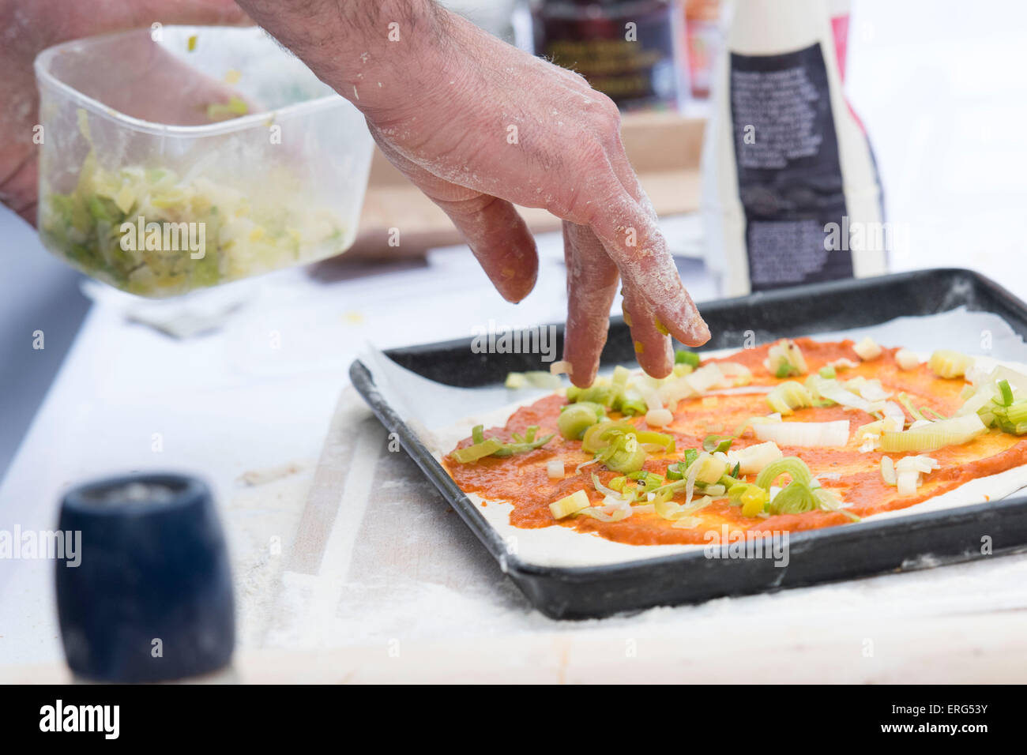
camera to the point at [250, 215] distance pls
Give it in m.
0.874 m.
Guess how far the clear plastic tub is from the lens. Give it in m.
0.850 m.
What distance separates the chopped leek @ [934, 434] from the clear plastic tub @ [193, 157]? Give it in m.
0.375 m.
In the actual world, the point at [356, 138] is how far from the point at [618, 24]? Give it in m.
0.372 m.
